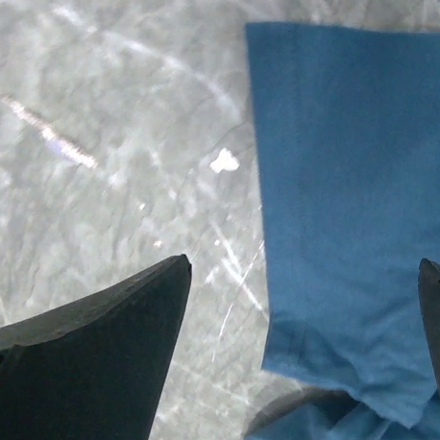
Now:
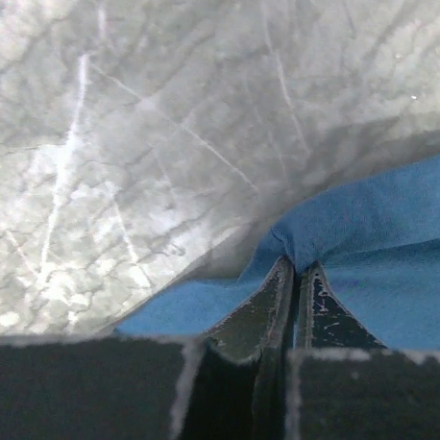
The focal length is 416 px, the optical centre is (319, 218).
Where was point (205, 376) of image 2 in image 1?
on the gripper
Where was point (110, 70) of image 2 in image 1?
[7, 292]
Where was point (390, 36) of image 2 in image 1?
[117, 246]
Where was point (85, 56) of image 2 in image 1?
out of view
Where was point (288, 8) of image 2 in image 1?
[63, 248]
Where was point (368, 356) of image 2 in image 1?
on the gripper
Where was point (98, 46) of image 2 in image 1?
out of view
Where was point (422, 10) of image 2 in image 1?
[124, 231]
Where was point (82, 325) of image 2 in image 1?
hidden
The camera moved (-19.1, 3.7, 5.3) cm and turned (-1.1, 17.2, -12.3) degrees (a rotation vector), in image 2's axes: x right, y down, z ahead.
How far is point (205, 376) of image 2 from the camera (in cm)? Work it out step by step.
Match in image 1: it moves with the camera, so can't triangulate
Depth ~ 3.6 cm
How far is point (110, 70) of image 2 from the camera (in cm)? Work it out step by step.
Match in image 1: (7, 292)
Lens distortion: too large to triangulate
Depth ~ 12.6 cm
